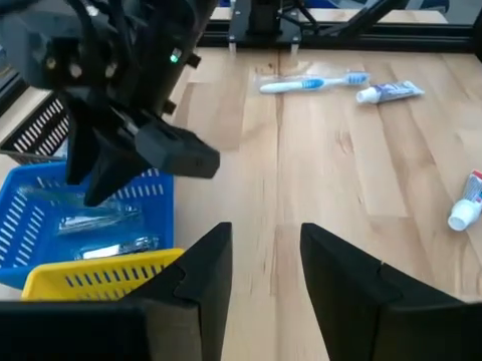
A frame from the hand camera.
The black basket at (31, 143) is located fourteen inches from the end effector's fingertips.
The toothbrush is located seventeen inches from the end effector's fingertips.
The blue bin at (18, 245) is located eleven inches from the end effector's fingertips.
The yellow bin at (91, 280) is located seven inches from the end effector's fingertips.
